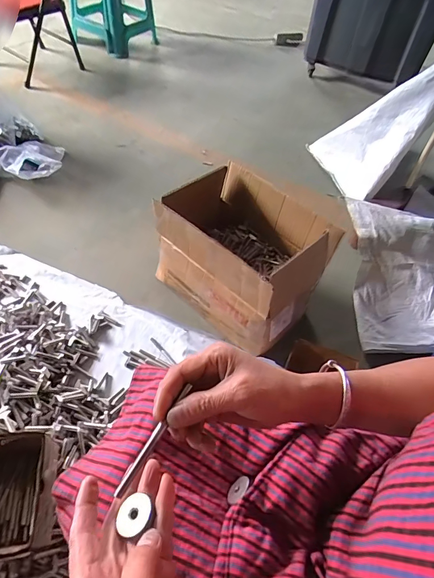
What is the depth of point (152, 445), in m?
0.28
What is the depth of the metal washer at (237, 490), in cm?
38.6
